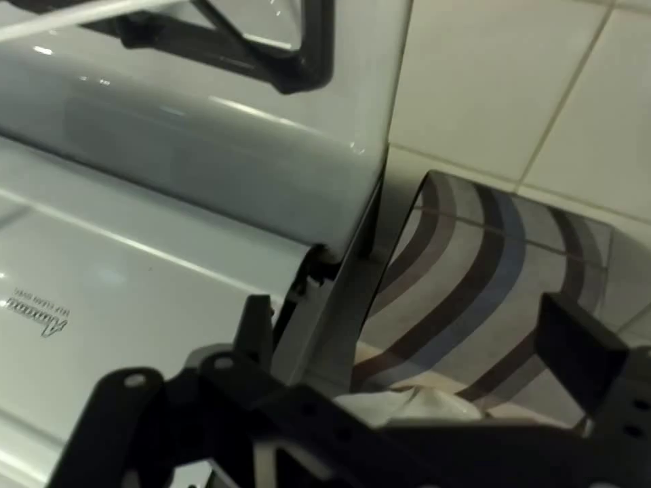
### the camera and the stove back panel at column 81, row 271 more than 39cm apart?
no

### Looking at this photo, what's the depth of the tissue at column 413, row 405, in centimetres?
26.3cm or so.

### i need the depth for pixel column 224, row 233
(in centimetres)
Approximately 26.7cm.

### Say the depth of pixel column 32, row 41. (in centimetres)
Depth: 40.5cm.

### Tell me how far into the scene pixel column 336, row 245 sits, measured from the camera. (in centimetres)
The camera is 33.9cm from pixel column 336, row 245.

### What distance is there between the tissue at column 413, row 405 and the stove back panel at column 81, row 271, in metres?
About 0.191m apart.

